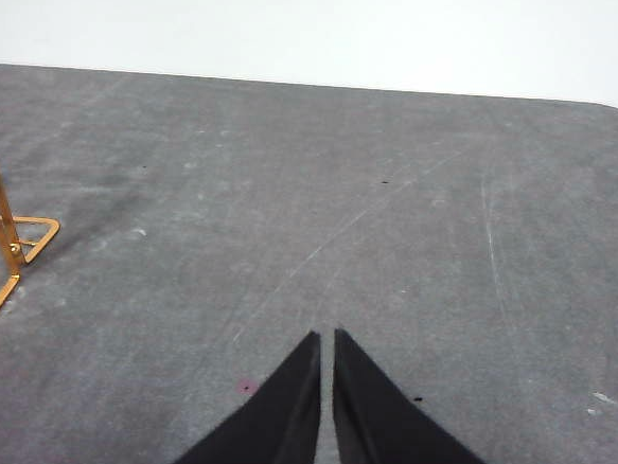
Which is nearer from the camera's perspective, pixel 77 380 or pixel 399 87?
pixel 77 380

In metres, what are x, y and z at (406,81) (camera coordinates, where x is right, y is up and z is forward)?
(0.139, 0.215, 0.678)

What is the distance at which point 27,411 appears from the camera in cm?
23.6

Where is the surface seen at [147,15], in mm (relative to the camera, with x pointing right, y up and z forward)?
(-211, 285, 639)

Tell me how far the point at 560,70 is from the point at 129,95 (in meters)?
0.582

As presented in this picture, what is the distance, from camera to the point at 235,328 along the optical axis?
287 mm

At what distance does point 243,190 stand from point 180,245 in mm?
93

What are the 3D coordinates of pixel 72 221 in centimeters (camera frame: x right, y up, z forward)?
(-17.9, 0.8, 37.0)

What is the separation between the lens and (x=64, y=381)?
0.823 ft

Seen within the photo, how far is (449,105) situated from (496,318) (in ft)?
1.385

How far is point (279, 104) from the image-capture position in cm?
61.3

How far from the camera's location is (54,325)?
0.929 ft

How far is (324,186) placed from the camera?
17.27 inches

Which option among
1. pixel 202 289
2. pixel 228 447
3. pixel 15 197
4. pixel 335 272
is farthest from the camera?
pixel 15 197

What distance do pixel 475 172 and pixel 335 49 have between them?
0.290 metres

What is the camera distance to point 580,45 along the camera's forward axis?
0.644m

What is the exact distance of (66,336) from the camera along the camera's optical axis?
27.6 centimetres

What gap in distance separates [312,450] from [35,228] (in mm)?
330

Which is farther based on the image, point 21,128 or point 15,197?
point 21,128

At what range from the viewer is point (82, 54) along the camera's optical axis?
2.194 ft

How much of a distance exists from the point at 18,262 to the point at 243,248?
5.65 inches

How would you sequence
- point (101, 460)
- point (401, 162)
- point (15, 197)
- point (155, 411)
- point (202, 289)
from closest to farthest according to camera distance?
point (101, 460) → point (155, 411) → point (202, 289) → point (15, 197) → point (401, 162)

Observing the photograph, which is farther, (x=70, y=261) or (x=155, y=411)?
(x=70, y=261)
